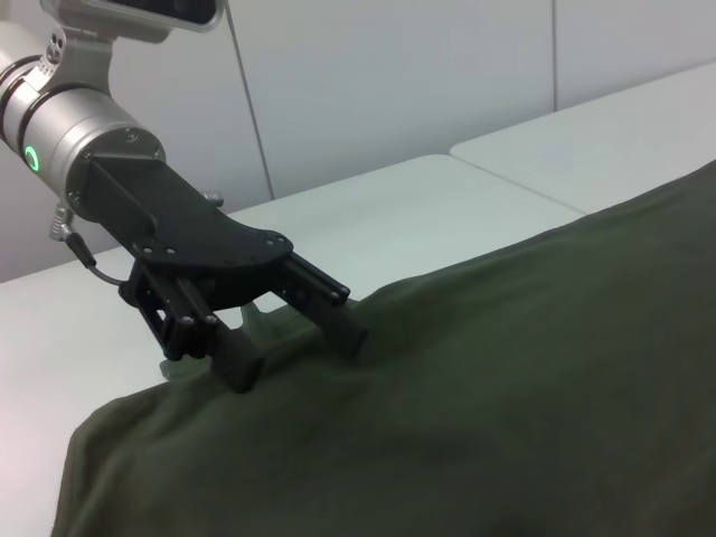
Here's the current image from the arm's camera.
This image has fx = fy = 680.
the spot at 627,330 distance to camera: 0.448 meters
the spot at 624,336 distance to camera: 0.443 meters
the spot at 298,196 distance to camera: 0.782 meters
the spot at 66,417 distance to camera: 0.469 meters
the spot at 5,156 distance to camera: 0.710 meters
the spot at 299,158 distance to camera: 0.829 meters
